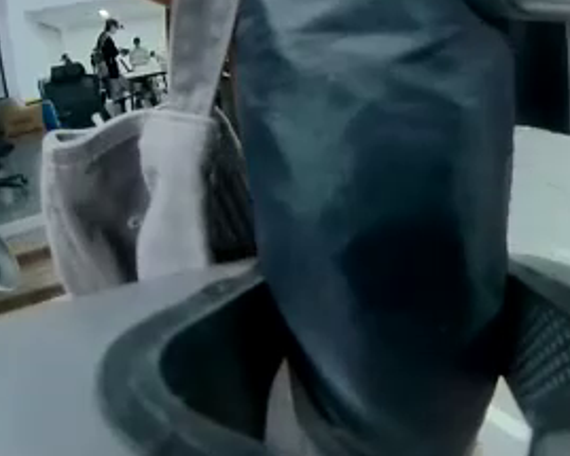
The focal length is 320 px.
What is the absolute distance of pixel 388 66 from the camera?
51mm

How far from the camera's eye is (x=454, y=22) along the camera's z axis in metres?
0.046

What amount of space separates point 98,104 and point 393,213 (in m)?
2.995

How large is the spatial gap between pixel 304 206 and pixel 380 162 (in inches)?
0.79

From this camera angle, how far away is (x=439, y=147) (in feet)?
0.183

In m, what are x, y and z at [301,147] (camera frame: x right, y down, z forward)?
(0.003, -0.016, 0.065)

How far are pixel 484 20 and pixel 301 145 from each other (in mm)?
47

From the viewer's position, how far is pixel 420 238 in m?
0.066

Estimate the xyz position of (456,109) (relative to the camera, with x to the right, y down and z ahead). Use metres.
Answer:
(0.032, -0.021, 0.052)

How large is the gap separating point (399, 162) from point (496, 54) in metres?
0.032

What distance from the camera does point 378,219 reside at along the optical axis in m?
0.065

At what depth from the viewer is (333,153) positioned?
62 mm

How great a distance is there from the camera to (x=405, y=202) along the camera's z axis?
0.062 metres

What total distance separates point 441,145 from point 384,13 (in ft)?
0.093

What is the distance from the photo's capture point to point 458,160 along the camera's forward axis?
0.057 meters

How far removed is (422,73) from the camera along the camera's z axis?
5.0 centimetres

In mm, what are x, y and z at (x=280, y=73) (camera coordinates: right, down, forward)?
(-2, -31, 61)

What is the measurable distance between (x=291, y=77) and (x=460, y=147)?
0.038 metres
